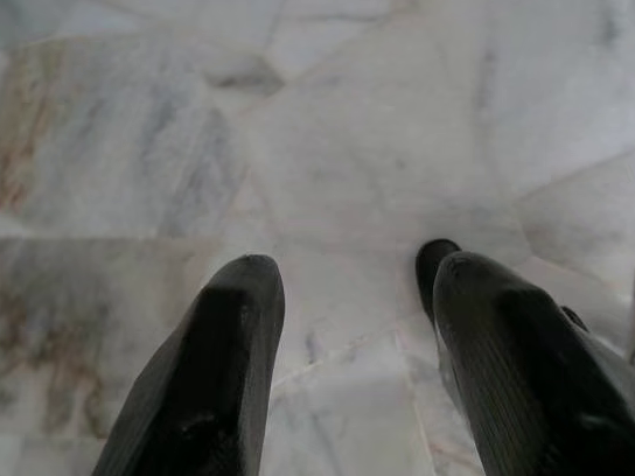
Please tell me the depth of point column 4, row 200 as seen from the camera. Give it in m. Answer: 0.814 m.
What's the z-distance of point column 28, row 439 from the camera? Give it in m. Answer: 0.808 m.
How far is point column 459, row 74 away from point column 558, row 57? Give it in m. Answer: 0.134 m.
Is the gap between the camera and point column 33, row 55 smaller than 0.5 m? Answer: No.
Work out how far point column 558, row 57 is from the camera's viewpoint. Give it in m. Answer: 0.644 m.
